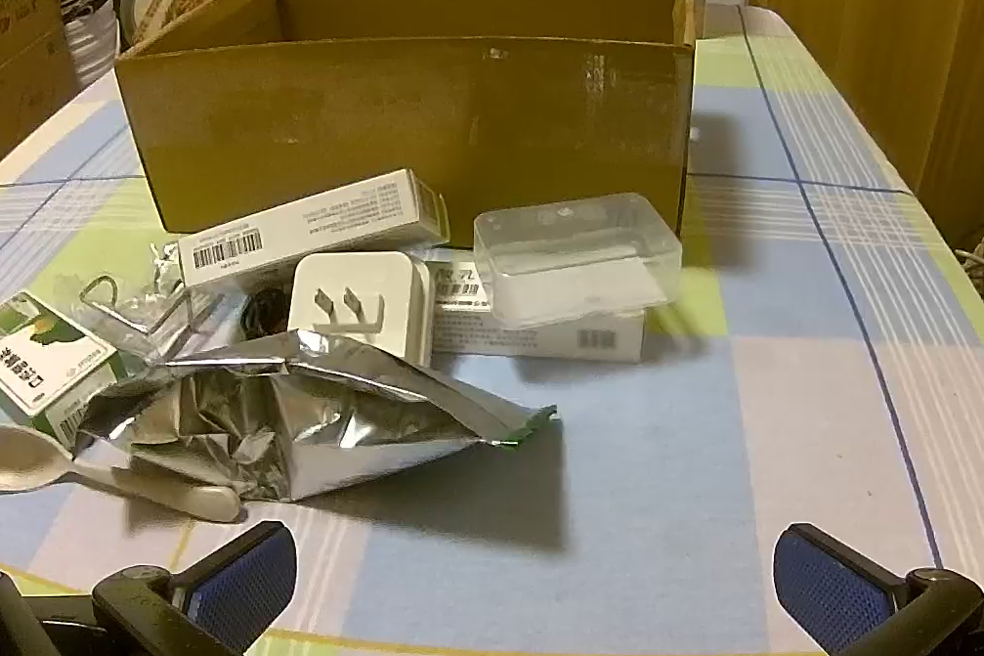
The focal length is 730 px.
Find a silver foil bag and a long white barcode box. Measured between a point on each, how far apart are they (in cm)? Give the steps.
Silver foil bag: pixel (290, 416), depth ≈ 25.4 cm
Long white barcode box: pixel (377, 213), depth ≈ 33.2 cm
Difference across the image ≈ 9.0 cm
Depth difference = 33.2 - 25.4 = 7.8 cm
Distance = sqrt(difference across the image^2 + depth difference^2) = sqrt(9.0^2 + 7.8^2) = 11.9 cm
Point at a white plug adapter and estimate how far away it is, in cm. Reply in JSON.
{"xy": [371, 297], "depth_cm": 30.1}
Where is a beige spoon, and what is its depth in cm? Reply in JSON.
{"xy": [24, 460], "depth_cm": 26.8}
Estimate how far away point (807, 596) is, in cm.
11.1
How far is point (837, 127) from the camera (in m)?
0.55
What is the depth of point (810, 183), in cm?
47.4
